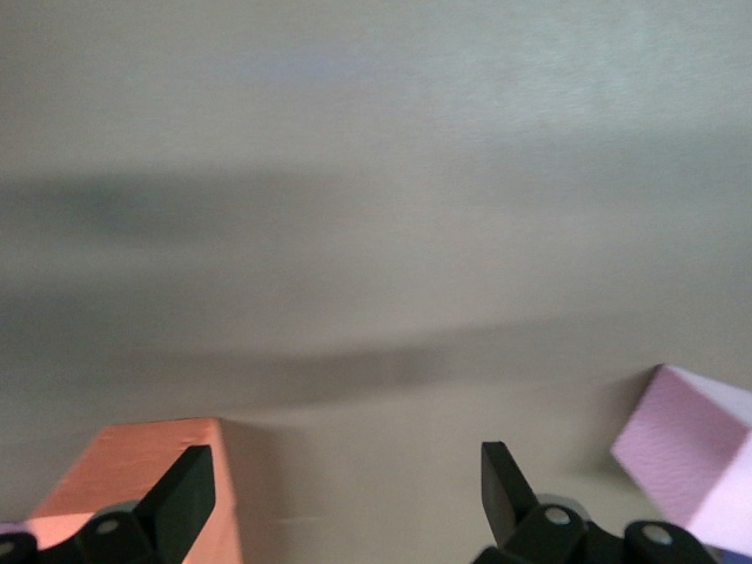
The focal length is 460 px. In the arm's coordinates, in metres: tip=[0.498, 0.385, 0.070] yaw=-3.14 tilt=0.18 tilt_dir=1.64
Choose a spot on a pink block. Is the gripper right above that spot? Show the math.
Pink block: pixel (683, 445)
Where the gripper would land: (354, 358)
Offset right in the picture: about 0.158 m
Offset up in the picture: about -0.034 m
Picture right, in the arm's axes = (cos(yaw), sin(yaw)) = (cos(-3.14), sin(-3.14)) = (-1.000, -0.002)
Picture up, in the arm's axes = (-sin(yaw), cos(yaw)) = (0.002, -1.000)
Move = offset right * picture right + offset up * picture up = 0.158 * (-1.000, -0.002) + (-0.034) * (0.002, -1.000) = (-0.158, 0.034) m
New position = tip + move = (0.498, 0.385) + (-0.158, 0.034) = (0.340, 0.419) m
Distance to move = sqrt((-0.158)^2 + 0.034^2) = 0.162 m
Lined up (within 0.02 m)? 0.162 >= 0.02, so no
